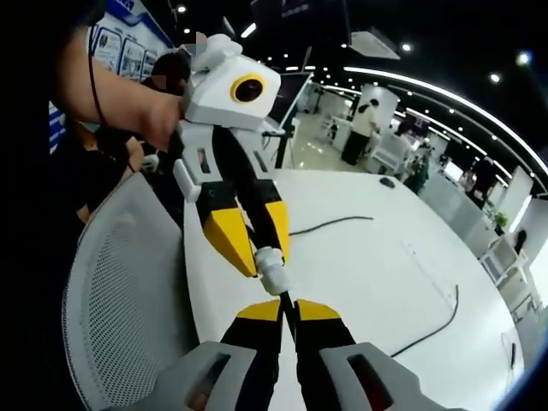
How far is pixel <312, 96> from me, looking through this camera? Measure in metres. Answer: Around 4.923 metres
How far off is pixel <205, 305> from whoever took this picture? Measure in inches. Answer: Around 9.6 inches
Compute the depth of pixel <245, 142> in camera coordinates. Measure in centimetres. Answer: Around 14.7 centimetres
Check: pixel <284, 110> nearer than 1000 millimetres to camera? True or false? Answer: True
